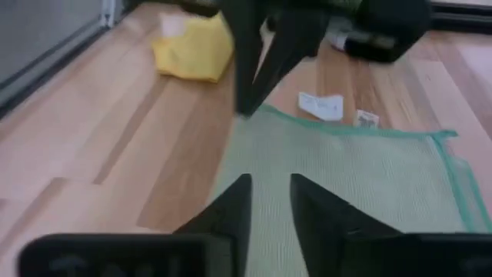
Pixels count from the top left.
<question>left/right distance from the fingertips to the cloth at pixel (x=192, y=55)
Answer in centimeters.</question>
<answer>7.5 cm to the left</answer>
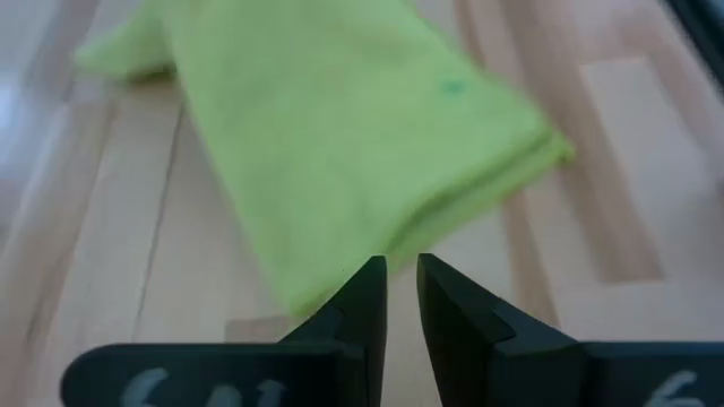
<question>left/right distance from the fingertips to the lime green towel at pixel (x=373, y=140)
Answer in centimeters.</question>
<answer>0.6 cm to the left</answer>
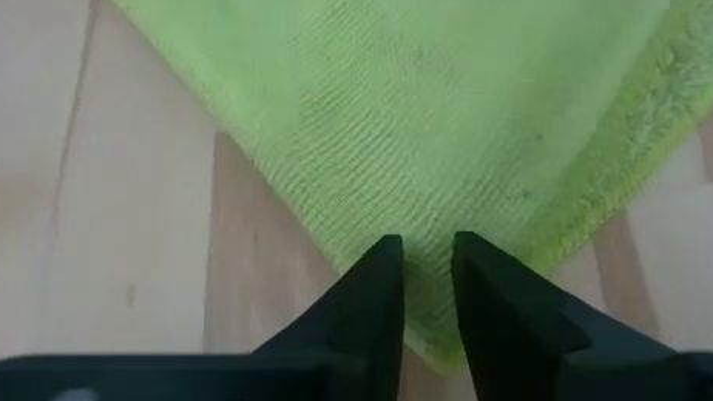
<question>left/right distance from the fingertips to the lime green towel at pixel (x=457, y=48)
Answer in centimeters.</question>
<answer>1.0 cm to the right</answer>
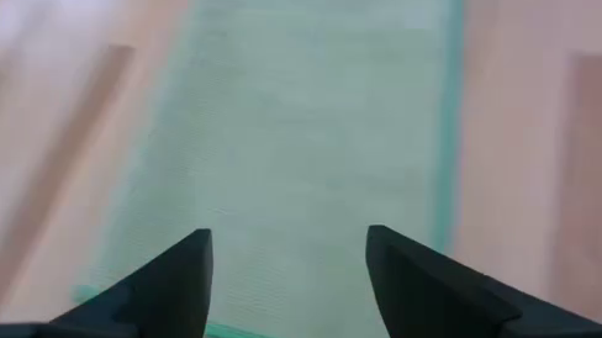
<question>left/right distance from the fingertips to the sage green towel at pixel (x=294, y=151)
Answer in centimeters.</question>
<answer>1.4 cm to the right</answer>
